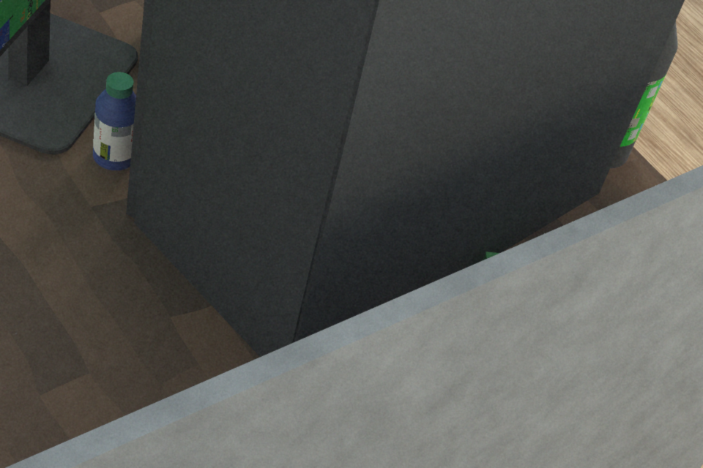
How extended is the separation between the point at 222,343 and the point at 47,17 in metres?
0.471

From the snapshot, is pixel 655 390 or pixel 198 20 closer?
pixel 198 20

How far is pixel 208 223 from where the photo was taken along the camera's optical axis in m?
1.469

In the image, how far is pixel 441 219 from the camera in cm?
148.3

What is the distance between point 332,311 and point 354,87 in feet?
1.093

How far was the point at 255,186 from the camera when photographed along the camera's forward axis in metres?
1.365

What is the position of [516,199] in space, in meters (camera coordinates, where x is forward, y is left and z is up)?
(1.592, -0.187, 0.038)

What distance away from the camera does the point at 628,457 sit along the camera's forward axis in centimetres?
171.0

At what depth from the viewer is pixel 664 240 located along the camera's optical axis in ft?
4.176

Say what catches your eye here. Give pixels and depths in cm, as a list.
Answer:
- bottle [114, 123]: 159.3 cm

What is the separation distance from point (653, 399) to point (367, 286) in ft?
1.237

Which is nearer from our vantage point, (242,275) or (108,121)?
(242,275)

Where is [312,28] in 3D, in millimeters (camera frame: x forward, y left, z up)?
(1190, 33, 174)

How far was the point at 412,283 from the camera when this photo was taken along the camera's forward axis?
1.545 meters

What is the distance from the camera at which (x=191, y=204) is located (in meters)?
1.479

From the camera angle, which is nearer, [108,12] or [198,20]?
[198,20]

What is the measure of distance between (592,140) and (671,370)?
280 mm

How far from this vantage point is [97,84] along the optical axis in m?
1.726
